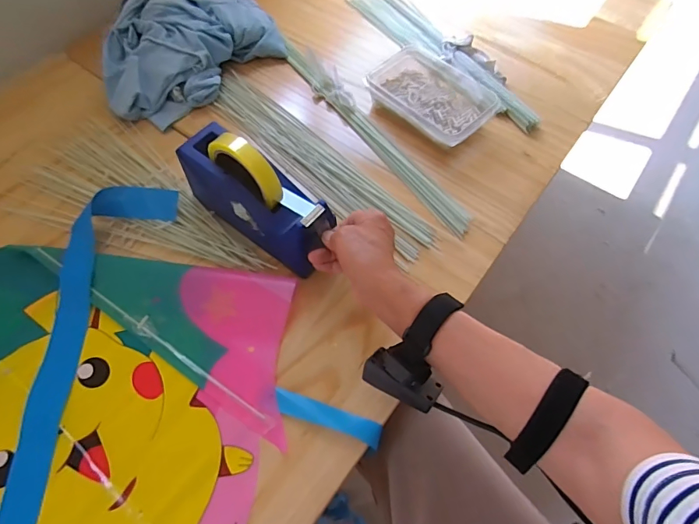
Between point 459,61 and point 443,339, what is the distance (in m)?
0.514

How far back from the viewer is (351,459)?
44.0 cm

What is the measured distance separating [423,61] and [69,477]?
2.338ft

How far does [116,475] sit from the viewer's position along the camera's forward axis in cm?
43.0

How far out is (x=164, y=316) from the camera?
0.504 metres

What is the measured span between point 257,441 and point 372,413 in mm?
124

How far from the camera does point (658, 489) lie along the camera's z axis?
235 millimetres

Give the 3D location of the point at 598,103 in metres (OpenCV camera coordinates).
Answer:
(0.383, -0.244, 0.677)

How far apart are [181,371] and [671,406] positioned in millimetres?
1062

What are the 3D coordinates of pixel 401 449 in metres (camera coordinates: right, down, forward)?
(0.056, 0.203, 0.467)

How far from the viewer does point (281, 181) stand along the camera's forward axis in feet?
1.691

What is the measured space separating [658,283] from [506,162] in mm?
757

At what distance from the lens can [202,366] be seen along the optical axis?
1.591 feet

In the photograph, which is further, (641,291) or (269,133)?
(641,291)

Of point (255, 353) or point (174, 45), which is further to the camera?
point (174, 45)

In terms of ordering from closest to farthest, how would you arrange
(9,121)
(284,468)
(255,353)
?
(284,468) < (255,353) < (9,121)

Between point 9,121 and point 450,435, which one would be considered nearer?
point 450,435

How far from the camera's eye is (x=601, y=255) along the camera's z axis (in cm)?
117.9

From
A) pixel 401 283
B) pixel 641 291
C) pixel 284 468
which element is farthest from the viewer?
pixel 641 291

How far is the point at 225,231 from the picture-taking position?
555 millimetres

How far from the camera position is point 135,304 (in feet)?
1.668

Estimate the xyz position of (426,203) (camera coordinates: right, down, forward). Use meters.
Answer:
(0.104, -0.079, 0.589)

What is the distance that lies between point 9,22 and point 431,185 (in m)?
0.752
